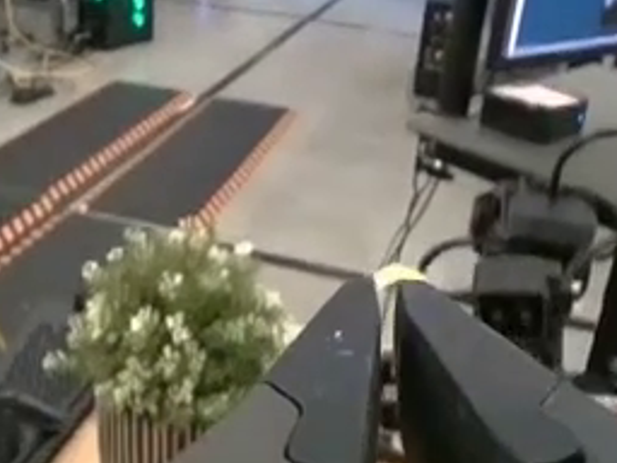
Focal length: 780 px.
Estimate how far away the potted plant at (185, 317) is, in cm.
55.8
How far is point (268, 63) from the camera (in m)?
4.453
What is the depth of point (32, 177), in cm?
294.5
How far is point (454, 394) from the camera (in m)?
0.073
